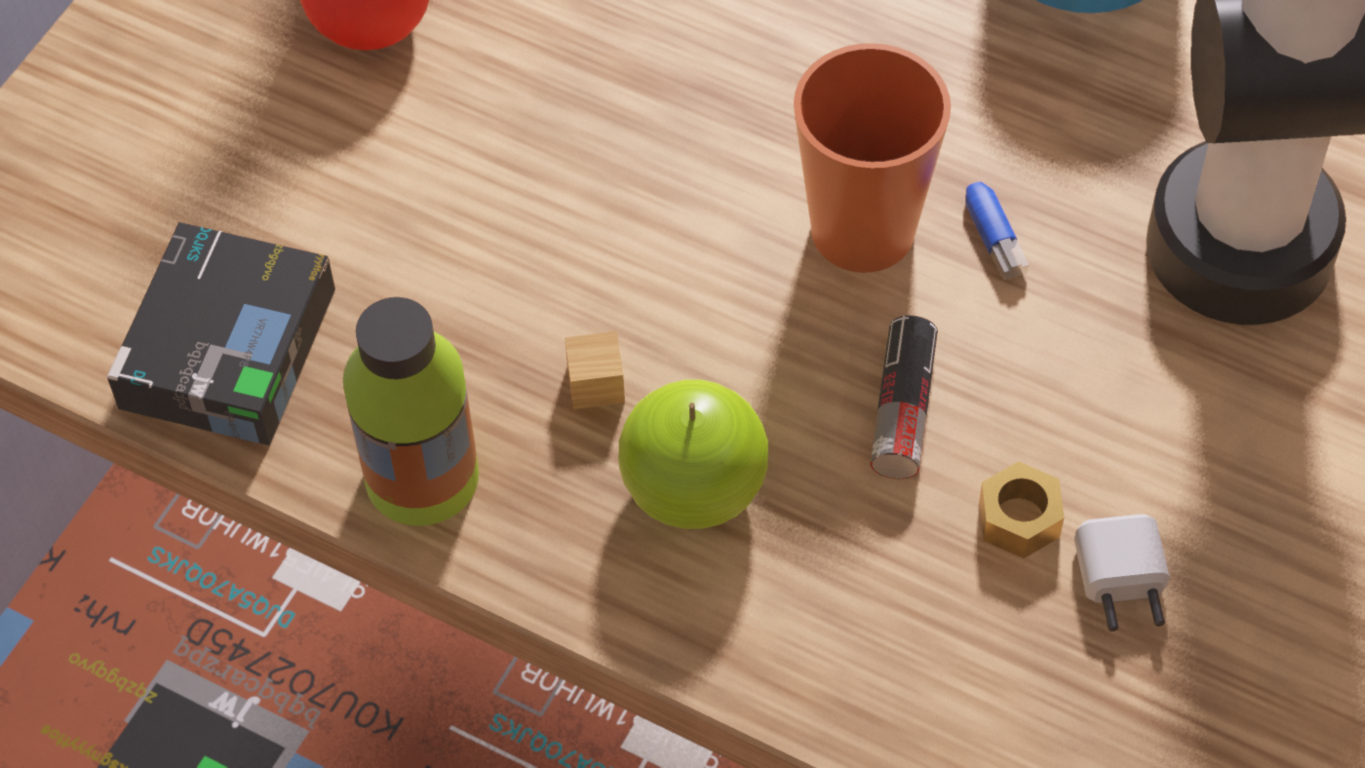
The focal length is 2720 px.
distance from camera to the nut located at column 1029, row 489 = 113 centimeters
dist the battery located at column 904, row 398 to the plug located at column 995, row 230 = 10 centimeters
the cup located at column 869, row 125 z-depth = 119 centimeters
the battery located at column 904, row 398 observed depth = 114 centimeters
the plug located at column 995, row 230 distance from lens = 120 centimeters
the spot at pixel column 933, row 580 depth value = 112 centimeters
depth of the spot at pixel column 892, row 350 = 116 centimeters
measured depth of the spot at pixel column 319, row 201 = 123 centimeters
